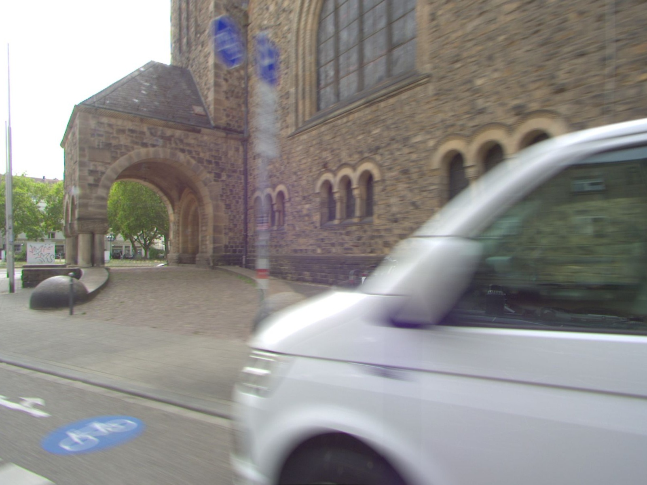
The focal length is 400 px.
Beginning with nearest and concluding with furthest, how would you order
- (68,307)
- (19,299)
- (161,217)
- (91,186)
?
(68,307)
(19,299)
(91,186)
(161,217)

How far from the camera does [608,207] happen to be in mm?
1243

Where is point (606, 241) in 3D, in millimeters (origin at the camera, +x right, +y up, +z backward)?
(902, 2, -1275)

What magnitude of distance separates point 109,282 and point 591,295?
45.2ft

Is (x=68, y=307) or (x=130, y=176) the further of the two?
(x=130, y=176)

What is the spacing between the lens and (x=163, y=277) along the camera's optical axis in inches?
588

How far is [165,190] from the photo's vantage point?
2304 cm

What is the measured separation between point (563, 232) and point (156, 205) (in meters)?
68.5

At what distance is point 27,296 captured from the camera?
11.6m

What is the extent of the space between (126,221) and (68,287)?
57.9 metres

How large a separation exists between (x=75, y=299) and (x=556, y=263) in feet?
37.2

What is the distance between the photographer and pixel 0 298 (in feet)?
37.1

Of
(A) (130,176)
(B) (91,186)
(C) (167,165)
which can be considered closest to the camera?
(B) (91,186)

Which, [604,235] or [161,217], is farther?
[161,217]

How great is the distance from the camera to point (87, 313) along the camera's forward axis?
29.5ft

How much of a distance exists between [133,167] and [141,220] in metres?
48.2

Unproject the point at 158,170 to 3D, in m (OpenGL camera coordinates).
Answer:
(-8.47, 3.52, -20.37)

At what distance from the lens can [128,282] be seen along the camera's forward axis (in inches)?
529

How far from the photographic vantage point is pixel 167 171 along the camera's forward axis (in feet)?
66.2

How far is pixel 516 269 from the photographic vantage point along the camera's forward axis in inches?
53.5

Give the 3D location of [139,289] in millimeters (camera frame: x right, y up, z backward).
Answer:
(-5678, -1396, -12164)

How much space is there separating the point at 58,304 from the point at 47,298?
0.29 metres

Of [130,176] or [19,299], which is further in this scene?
[130,176]
